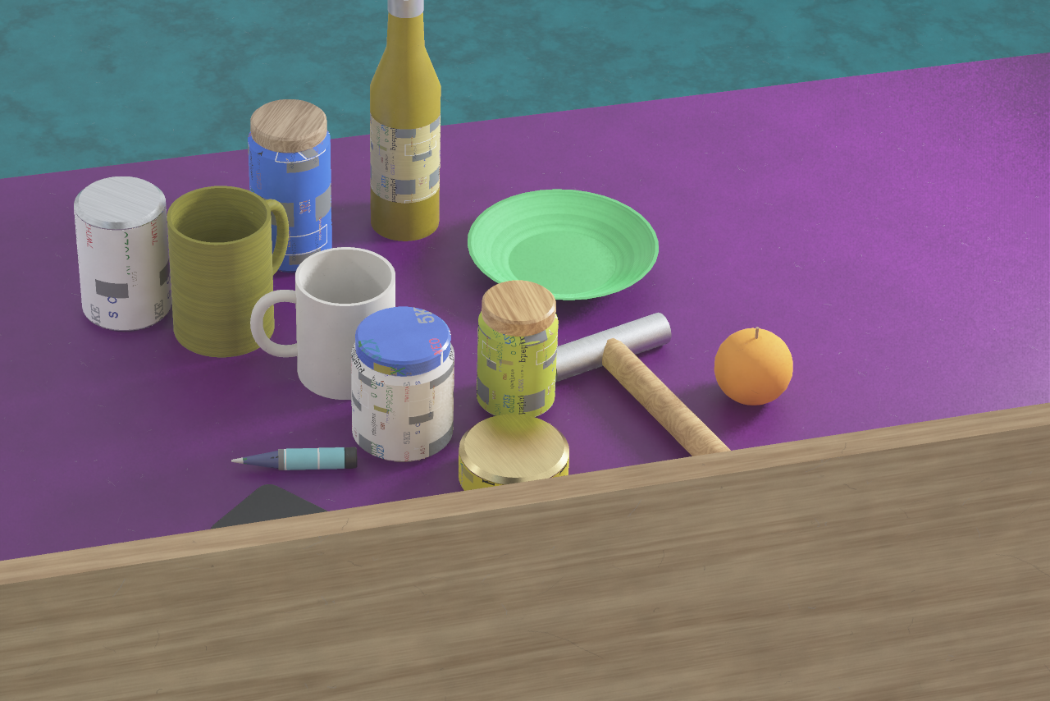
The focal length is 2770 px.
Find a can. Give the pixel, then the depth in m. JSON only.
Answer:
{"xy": [511, 452], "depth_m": 2.125}

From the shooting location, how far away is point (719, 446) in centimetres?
215.4

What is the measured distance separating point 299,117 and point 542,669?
0.744 m

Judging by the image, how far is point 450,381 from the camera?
2.144 m

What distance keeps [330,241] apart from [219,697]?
0.788m

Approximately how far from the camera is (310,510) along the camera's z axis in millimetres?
2105

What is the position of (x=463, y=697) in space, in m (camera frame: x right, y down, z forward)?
(-0.037, 0.212, 1.696)

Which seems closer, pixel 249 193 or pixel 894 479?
pixel 894 479

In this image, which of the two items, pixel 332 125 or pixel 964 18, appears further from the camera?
pixel 964 18

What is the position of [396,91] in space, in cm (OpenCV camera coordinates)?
(-10.7, -21.6, 231.7)

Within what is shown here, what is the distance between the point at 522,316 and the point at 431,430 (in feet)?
0.373

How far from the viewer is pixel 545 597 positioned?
1663 mm

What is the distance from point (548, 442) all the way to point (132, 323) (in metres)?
0.382

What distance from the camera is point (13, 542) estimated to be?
6.823ft

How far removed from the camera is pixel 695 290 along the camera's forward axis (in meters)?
2.359

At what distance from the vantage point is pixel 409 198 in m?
2.377

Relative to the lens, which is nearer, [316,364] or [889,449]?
[889,449]

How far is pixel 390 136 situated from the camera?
2.341 meters
